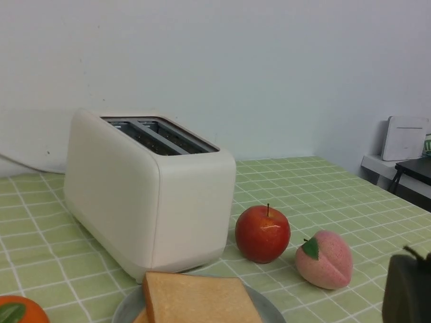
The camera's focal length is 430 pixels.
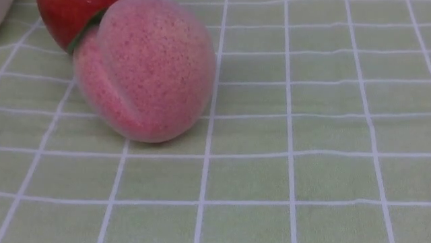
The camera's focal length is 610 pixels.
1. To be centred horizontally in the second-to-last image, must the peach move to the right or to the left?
Left
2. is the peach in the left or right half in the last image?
Left
